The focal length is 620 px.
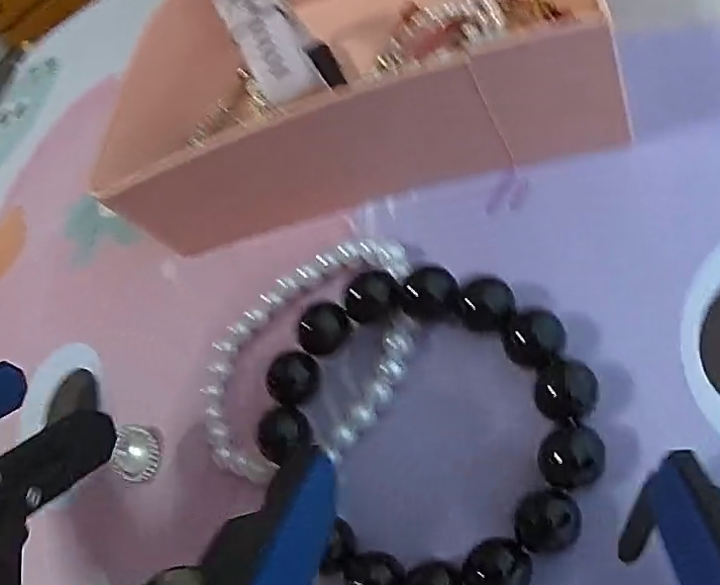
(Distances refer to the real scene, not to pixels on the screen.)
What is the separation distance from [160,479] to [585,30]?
184 mm

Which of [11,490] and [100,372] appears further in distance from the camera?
[100,372]

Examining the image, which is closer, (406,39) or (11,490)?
(11,490)

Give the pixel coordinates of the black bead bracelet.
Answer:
(439, 437)

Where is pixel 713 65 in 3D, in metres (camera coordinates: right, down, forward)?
(0.107, -0.073, 0.161)

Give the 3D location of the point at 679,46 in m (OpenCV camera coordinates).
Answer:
(0.099, -0.081, 0.170)

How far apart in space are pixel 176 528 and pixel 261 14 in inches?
6.50

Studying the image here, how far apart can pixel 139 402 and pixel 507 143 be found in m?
0.154

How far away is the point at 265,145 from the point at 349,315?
0.055m

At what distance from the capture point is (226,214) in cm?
20.6

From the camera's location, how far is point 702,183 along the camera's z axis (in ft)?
0.486

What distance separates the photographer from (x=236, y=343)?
198 mm

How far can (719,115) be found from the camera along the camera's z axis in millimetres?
153

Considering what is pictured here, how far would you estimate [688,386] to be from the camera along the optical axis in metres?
0.129

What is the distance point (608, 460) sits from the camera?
0.132m

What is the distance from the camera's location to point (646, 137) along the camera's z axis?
16.2 centimetres

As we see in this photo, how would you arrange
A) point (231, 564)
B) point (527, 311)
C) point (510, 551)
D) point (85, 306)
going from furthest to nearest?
1. point (85, 306)
2. point (527, 311)
3. point (510, 551)
4. point (231, 564)

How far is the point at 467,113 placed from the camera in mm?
159
